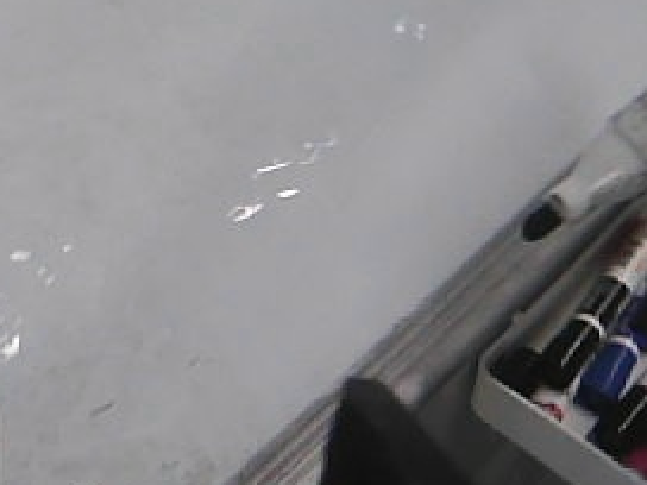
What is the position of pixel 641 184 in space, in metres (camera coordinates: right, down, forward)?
(0.056, -0.011, 0.219)

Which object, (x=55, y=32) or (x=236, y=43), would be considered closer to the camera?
(x=55, y=32)

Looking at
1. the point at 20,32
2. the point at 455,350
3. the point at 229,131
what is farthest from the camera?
the point at 455,350

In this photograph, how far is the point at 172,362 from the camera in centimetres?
29.1

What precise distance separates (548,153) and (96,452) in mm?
185

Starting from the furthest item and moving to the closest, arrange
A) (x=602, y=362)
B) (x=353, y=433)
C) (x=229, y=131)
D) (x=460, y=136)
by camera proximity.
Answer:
(x=602, y=362)
(x=460, y=136)
(x=229, y=131)
(x=353, y=433)

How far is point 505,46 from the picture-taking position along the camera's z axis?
0.39 m

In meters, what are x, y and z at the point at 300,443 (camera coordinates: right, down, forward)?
(-0.006, 0.051, 0.308)

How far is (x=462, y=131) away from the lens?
36.7 centimetres

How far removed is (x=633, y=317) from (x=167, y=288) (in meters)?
0.32

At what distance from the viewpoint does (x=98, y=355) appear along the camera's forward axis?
27.9 cm

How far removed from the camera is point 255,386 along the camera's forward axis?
1.000ft

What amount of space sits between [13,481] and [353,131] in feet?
0.46

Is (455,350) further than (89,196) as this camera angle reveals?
Yes

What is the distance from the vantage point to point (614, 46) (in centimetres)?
41.8

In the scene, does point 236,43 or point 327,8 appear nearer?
point 236,43

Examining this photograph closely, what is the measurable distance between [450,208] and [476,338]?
3.9 cm

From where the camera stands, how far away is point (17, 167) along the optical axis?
275 mm

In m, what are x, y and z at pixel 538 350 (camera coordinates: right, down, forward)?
(0.092, 0.046, 0.539)

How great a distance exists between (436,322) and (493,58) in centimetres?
9.3

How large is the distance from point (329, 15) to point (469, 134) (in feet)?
0.19

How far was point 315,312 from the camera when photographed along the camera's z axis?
320 millimetres

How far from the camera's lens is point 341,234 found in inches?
13.03
